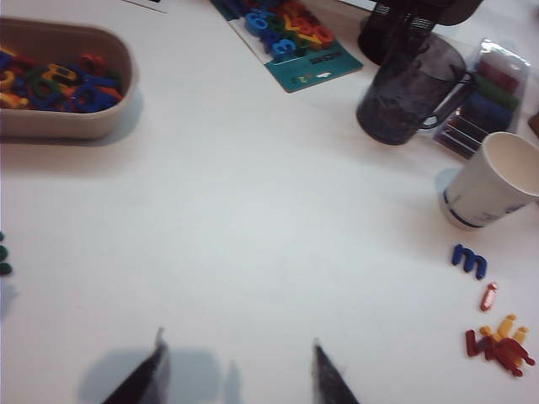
fingertips → the white paper cup = 319mm
TCP lateral offset to the dark mug = 136mm right
forward reach from fingertips to the dark mug = 322mm
